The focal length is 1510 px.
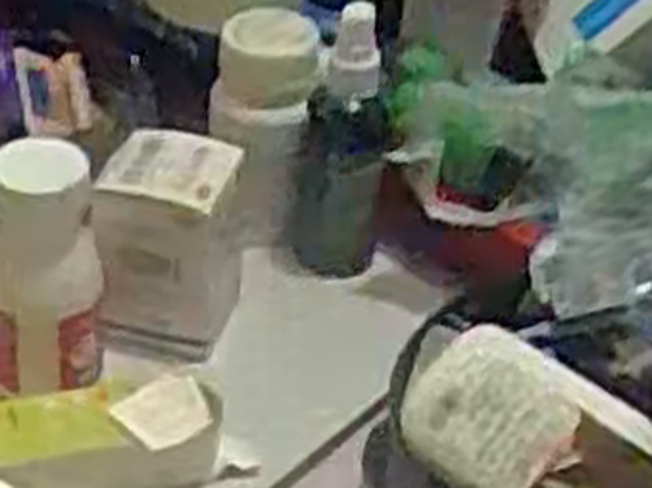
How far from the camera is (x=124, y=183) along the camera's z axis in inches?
24.55

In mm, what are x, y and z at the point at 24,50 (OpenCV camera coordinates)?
(-155, -100, 765)

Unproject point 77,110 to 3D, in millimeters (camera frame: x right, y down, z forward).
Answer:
(-134, -73, 807)

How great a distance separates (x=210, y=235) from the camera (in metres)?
0.623

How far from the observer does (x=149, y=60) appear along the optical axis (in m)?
0.756

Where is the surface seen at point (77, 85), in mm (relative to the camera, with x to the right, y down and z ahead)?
(-131, -84, 789)

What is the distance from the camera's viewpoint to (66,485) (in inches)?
21.98

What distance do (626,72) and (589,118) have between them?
0.209 ft

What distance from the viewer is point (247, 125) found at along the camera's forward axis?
0.695m

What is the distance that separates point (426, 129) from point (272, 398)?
0.165 meters

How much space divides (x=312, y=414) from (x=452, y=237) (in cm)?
12.7

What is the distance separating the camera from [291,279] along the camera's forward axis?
71.7cm

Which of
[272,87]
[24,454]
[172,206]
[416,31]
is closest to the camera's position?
[24,454]

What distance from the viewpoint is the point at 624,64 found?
71.9 cm

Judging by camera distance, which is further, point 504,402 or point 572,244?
point 572,244

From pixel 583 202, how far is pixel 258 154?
0.146m

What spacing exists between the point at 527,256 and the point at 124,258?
0.175 meters

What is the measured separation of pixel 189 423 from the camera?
575 millimetres

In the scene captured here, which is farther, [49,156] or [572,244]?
[572,244]

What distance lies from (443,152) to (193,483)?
182mm

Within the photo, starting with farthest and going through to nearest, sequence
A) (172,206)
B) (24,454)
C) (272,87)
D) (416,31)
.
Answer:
(416,31) → (272,87) → (172,206) → (24,454)

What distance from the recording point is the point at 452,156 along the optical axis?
2.167 ft
